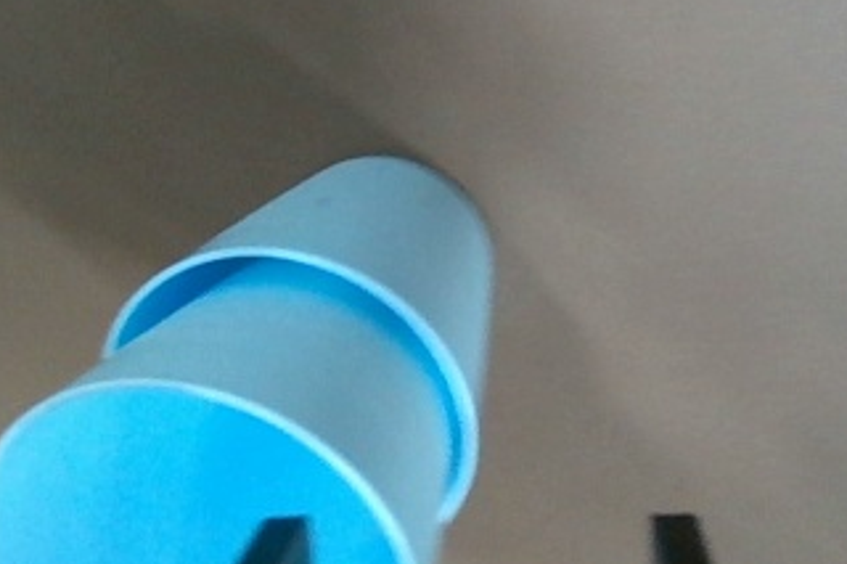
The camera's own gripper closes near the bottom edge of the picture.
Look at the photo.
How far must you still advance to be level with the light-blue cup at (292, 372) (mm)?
15 millimetres.
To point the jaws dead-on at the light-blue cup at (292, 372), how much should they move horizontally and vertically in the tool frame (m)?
0.033 metres left, 0.026 metres up.
